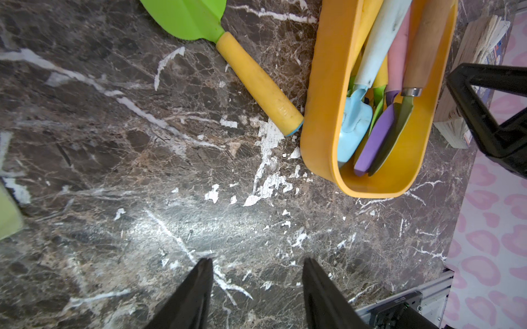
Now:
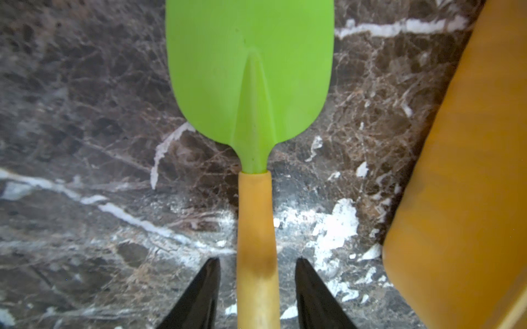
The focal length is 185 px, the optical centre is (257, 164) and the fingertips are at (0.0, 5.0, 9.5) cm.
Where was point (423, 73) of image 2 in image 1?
[302, 42]
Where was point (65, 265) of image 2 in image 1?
[84, 145]
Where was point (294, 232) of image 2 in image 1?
[246, 133]
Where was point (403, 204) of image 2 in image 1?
[306, 113]
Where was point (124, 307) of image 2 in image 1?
[127, 188]
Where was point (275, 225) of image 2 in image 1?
[235, 126]
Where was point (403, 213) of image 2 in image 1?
[307, 116]
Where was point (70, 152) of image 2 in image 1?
[101, 57]
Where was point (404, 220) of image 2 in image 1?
[309, 119]
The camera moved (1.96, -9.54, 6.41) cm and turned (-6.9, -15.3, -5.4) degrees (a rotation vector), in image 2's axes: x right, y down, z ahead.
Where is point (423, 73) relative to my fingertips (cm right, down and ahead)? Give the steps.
Same point in image 1: (302, 42)
Lens distortion: small, but non-square pixels can throw off triangulation
Depth: about 10.5 cm
Right of the camera: about 9.5 cm
Down from the camera: about -4.9 cm
Offset = (right, down, depth) - fingertips = (9.5, -4.9, 10.5) - (0.0, 5.0, 9.5) = (9.5, -9.9, 1.0) cm
Between the fingers? no
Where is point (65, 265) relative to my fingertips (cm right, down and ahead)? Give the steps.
Same point in image 1: (84, 145)
Lens distortion: small
With the camera's turn undone = (84, 145) rotated by (6.9, 15.3, 5.4) degrees = (160, 116)
Parallax in y = 116 - 265 = -149 px
Pixels from centre = 116 - 164 = -48 px
Depth = (focal length * move down - pixels from centre * move ahead) / parallax = (185 * (-9.54) - (-48) * 6.41) / (-149) = (-1764.9 - (-307.68)) / (-149) = -1457.22 / (-149) = 9.8 cm
Right of the camera: about -10.3 cm
Down from the camera: about 5.0 cm
Offset = (right, down, depth) - fingertips = (-10.3, 5.0, 9.8) - (0.0, 5.0, 9.5) = (-10.3, 0.0, 0.3) cm
Between the fingers? no
